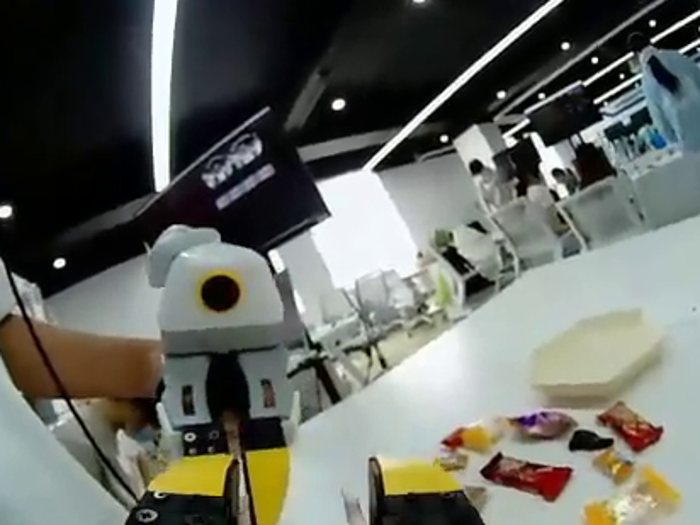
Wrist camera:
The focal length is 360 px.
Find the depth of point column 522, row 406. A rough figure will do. 41 cm
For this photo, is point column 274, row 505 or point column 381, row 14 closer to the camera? point column 274, row 505
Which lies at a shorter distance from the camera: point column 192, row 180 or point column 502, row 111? point column 192, row 180
